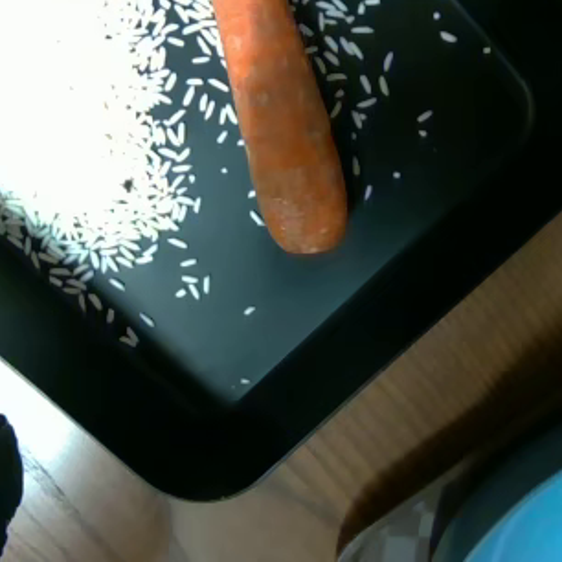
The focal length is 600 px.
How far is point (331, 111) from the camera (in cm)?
20.1
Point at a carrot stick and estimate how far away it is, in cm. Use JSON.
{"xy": [283, 122], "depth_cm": 17.9}
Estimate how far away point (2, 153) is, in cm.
19.8
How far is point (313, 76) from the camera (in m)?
0.19
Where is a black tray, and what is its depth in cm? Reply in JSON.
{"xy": [202, 427], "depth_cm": 21.9}
